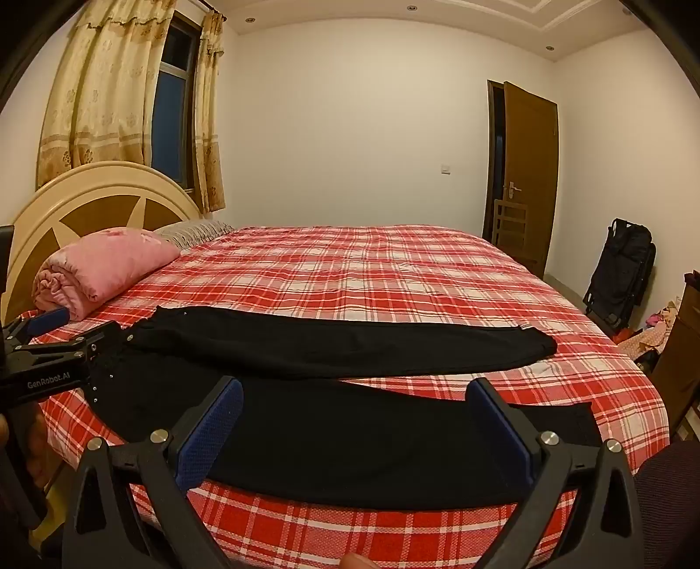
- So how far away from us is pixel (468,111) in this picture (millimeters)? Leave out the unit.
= 2159
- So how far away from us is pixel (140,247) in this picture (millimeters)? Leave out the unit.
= 604
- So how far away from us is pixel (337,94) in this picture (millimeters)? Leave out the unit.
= 1984
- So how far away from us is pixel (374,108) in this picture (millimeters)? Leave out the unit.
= 2099
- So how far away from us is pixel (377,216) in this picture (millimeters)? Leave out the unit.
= 2576
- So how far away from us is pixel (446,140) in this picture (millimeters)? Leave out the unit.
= 2314
